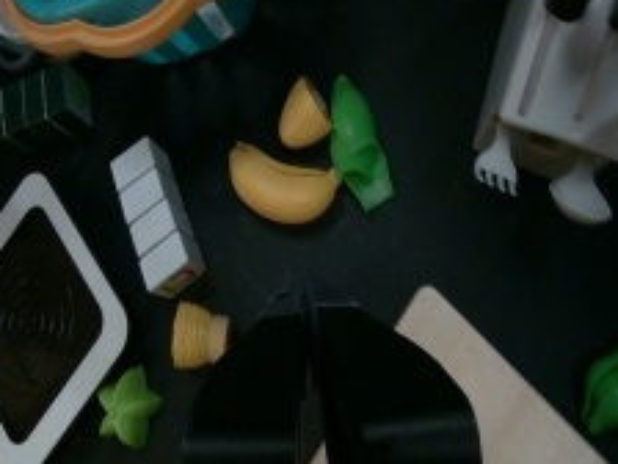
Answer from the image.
the banana near [280, 191] estimated length (inches) = 3.1
